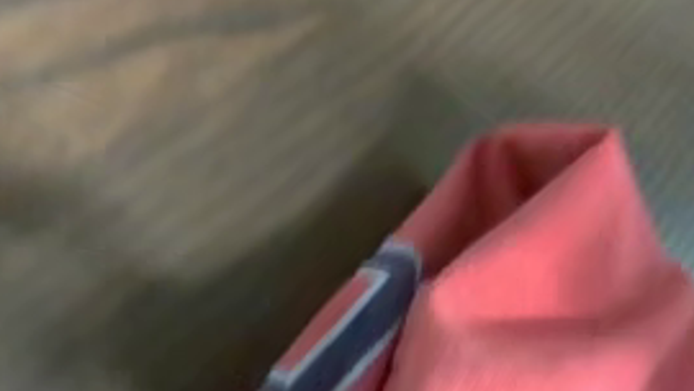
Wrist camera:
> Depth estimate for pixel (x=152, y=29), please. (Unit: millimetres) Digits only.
168
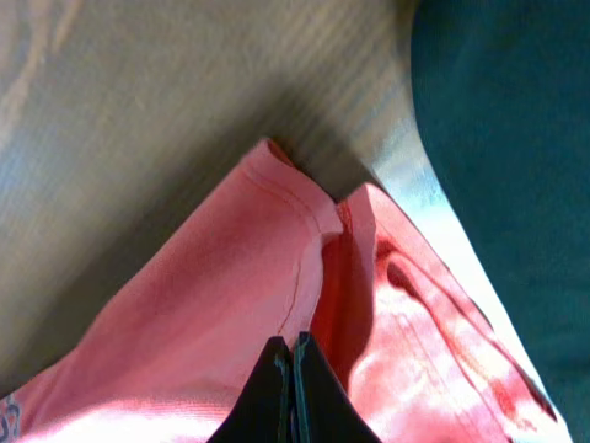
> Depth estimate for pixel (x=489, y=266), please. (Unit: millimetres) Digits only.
195
